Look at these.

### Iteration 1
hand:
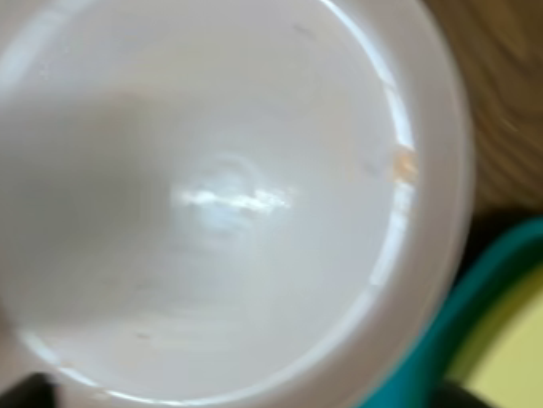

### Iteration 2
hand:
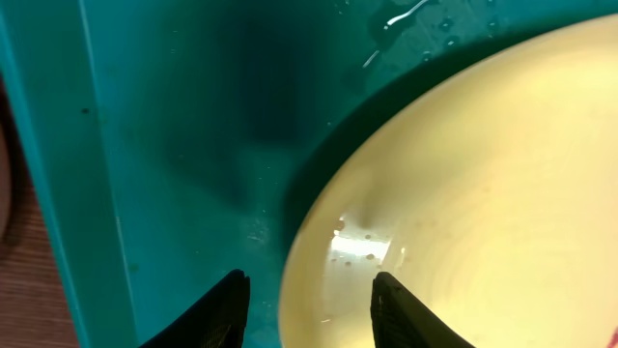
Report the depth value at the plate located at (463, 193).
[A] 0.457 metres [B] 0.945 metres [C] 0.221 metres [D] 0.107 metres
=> [D]
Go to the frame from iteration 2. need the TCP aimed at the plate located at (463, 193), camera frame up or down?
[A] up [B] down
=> [A]
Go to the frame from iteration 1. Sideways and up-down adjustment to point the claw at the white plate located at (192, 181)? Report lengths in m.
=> 0.017 metres left, 0.002 metres up.
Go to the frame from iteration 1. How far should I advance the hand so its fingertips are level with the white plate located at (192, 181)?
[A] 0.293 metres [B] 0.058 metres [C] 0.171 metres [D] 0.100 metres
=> [D]
